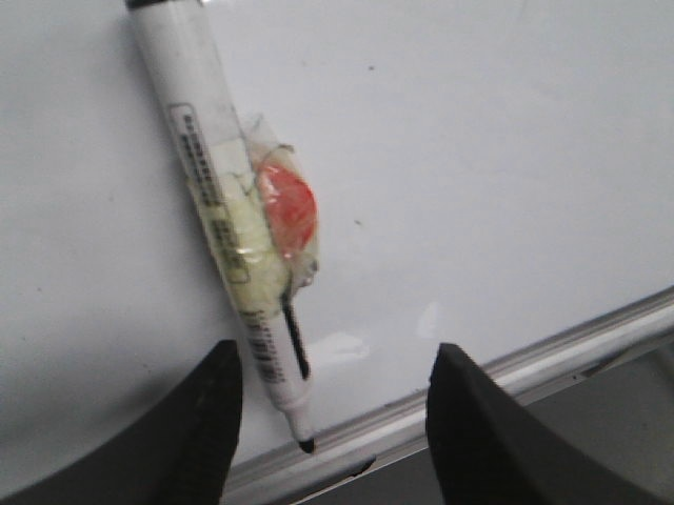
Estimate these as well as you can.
<question>Is it the marker at (228, 231) or the board at (474, 158) that's farther from the camera?
a. the board
b. the marker</question>
<answer>a</answer>
<question>Where along the depth axis is the spot at pixel (507, 330), counting from the camera?
a. 9.5 cm
b. 4.7 cm
c. 19.3 cm</question>
<answer>c</answer>
<question>Where along the depth axis is the spot at pixel (325, 424), counting from the camera?
a. 11.0 cm
b. 18.3 cm
c. 4.0 cm
d. 6.6 cm</question>
<answer>b</answer>
<question>what is distance of the spot at pixel (503, 207) to the camera
a. 17.7 cm
b. 31.7 cm
c. 9.8 cm</question>
<answer>a</answer>
<question>Could you estimate how far the spot at pixel (389, 119) is from the camera?
a. 27.3 cm
b. 15.5 cm</question>
<answer>b</answer>
<question>How far off is the spot at pixel (658, 273) from whoever took this picture?
a. 20.6 cm
b. 10.2 cm</question>
<answer>a</answer>
